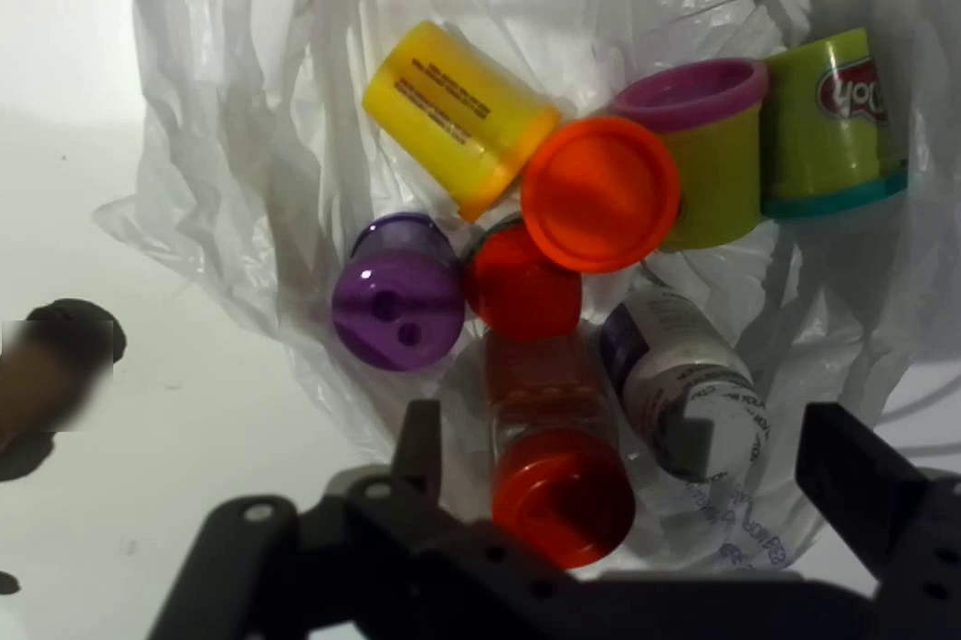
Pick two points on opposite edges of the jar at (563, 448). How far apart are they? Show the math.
True span: about 4.0 cm
Edges: (492, 452), (616, 446)
Span in pixels = sqrt((616 - 492)^2 + (452 - 446)^2) = 124 px
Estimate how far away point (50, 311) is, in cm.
27.2
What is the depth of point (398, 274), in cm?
22.2
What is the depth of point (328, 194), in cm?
24.3
